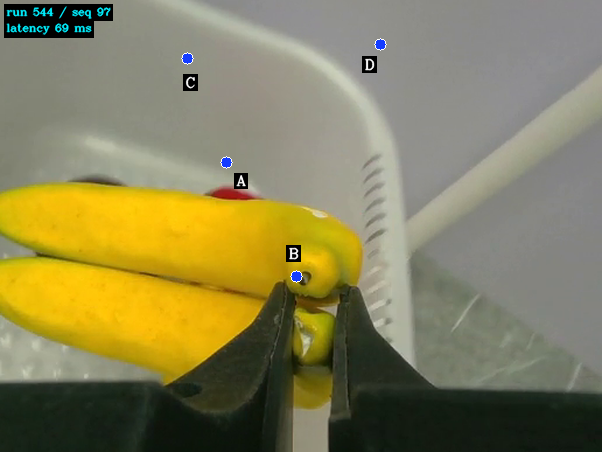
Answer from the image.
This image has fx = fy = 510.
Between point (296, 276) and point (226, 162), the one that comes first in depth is point (296, 276).
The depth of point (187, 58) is 36.6 cm.
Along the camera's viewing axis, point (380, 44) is 38.1 cm out.
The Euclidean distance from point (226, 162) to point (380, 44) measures 15.6 cm.
